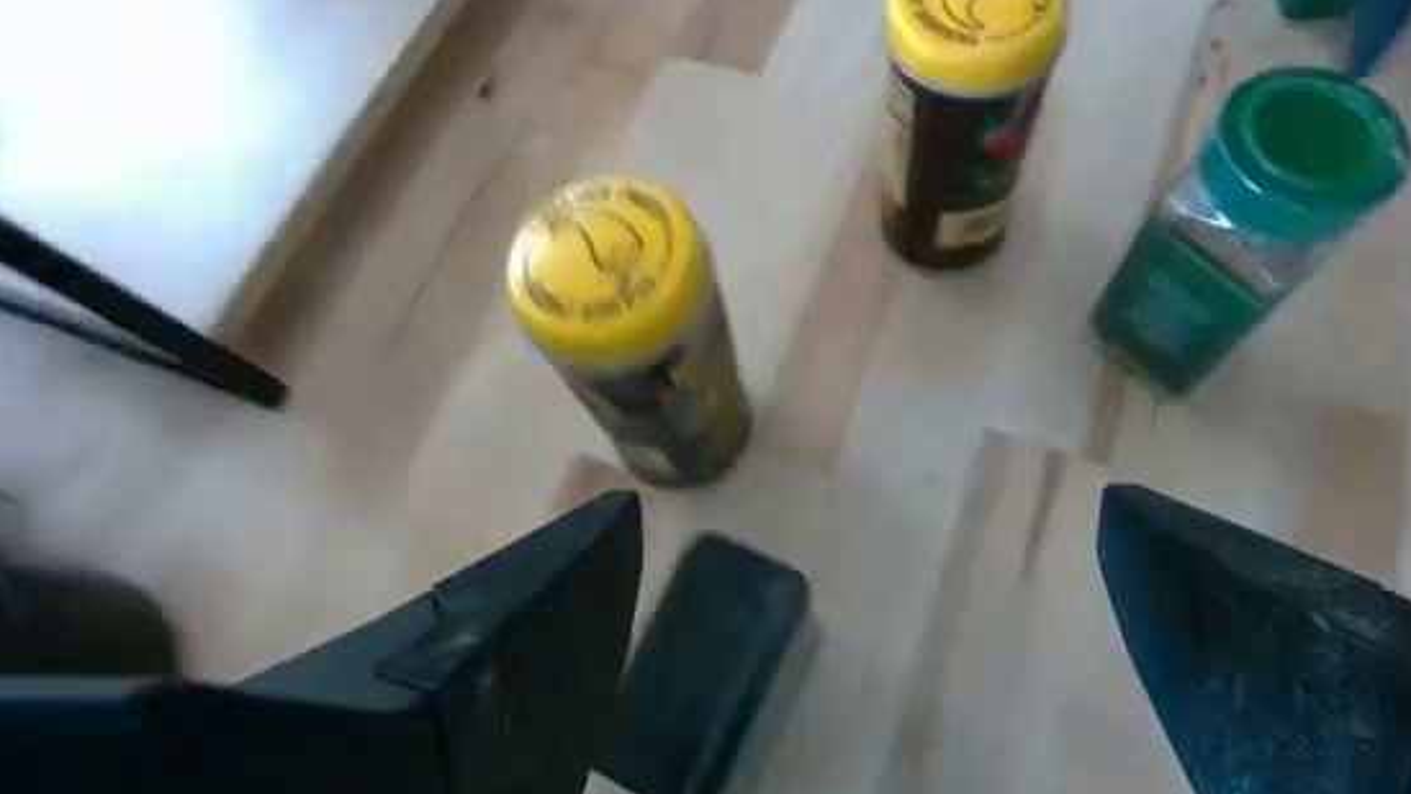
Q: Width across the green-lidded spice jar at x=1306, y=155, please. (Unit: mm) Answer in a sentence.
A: The breadth of the green-lidded spice jar at x=1306, y=155 is about 41 mm.
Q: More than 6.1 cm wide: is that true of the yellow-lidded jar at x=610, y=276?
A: No.
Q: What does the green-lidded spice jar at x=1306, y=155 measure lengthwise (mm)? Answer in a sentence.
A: From one end to the other, the green-lidded spice jar at x=1306, y=155 is roughly 106 mm.
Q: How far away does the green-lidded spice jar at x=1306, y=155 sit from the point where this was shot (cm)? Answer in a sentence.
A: The green-lidded spice jar at x=1306, y=155 lies at roughly 19.3 cm from the camera.
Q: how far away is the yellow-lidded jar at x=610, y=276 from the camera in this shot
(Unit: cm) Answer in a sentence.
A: The depth of the yellow-lidded jar at x=610, y=276 is 19.1 cm.
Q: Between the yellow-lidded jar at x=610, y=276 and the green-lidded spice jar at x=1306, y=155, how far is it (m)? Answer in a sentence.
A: The direct distance between the green-lidded spice jar at x=1306, y=155 and the yellow-lidded jar at x=610, y=276 works out to 0.165 m.
